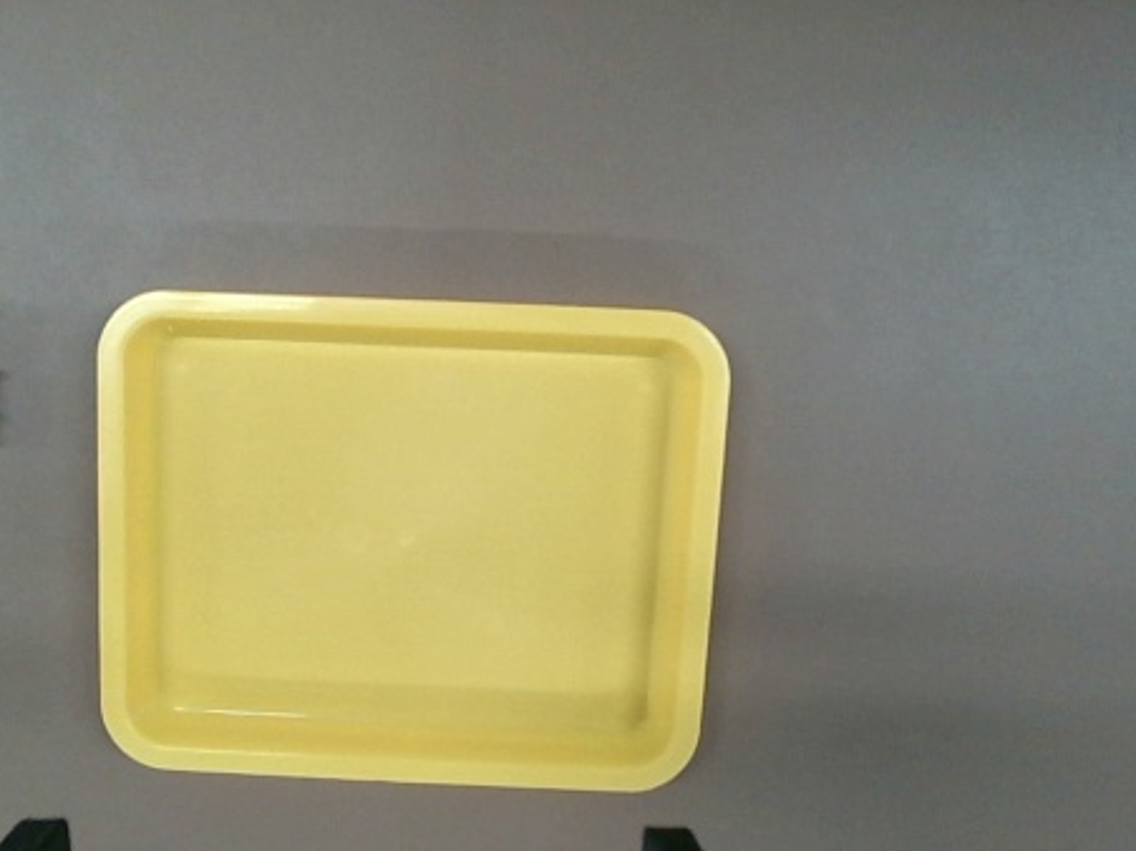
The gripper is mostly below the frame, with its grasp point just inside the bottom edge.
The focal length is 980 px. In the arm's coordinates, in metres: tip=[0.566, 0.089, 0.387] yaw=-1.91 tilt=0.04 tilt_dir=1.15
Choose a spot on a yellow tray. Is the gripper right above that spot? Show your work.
Yellow tray: pixel (411, 529)
Where the gripper would land: (431, 522)
Error right in the image ~ -0.011 m
Error up in the image ~ -0.005 m
Image right, in the arm's axes = (cos(yaw), sin(yaw)) = (cos(-1.91), sin(-1.91)) = (-0.333, -0.943)
Image up, in the arm's axes = (-sin(yaw), cos(yaw)) = (0.943, -0.333)
Move = error right * image right + error up * image up = -0.011 * (-0.333, -0.943) + (-0.005) * (0.943, -0.333) = (-0.001, 0.012) m
Goal = tip + move = (0.566, 0.089) + (-0.001, 0.012) = (0.565, 0.101) m
Length of the move = sqrt((-0.001)**2 + 0.012**2) = 0.012 m
Lined up (within 0.02 m)? 0.012 < 0.02, so yes
